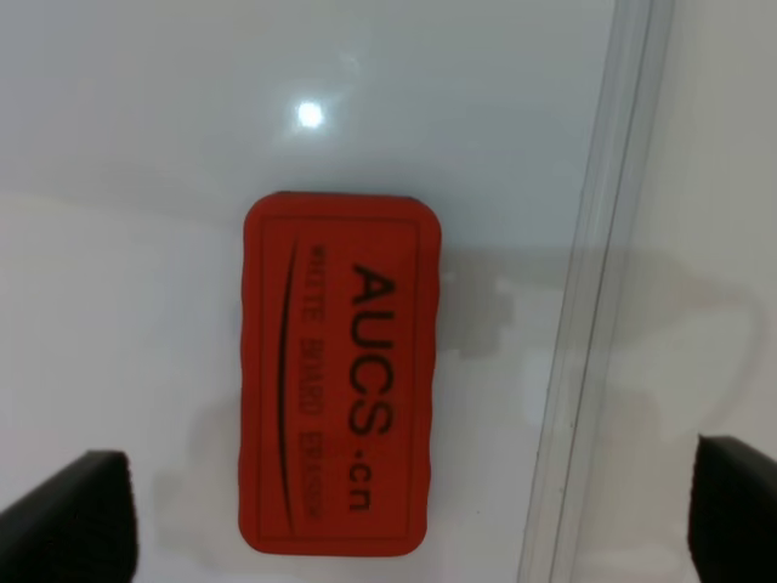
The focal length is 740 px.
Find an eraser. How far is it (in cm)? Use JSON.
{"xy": [338, 369], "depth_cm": 22.1}
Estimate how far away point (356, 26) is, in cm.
22.6
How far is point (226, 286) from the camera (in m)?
0.235
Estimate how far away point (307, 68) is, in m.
0.228
